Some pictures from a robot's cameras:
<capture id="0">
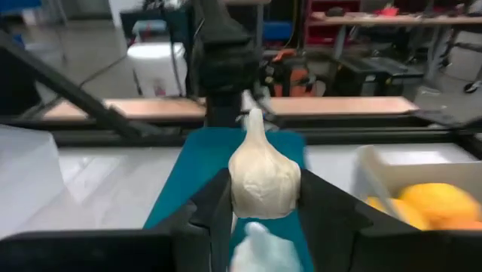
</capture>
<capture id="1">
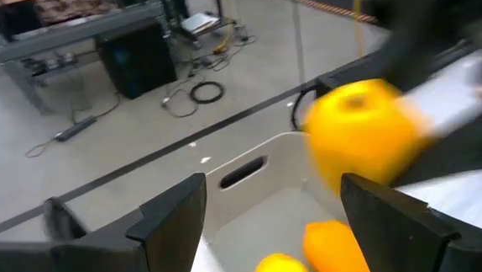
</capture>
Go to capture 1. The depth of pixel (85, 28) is 2191 millimetres.
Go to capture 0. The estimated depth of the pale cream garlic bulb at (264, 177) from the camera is 92 millimetres.
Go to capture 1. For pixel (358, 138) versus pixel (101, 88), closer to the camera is pixel (358, 138).
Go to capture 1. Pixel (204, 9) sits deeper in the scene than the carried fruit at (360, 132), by 3362 millimetres.
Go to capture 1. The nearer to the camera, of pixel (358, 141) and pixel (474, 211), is pixel (358, 141).
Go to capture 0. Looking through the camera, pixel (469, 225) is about 192 millimetres away.
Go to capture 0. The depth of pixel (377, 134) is 375 millimetres.
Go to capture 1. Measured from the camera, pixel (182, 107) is 2108 millimetres away.
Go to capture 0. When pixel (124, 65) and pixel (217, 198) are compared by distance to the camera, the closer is pixel (217, 198).
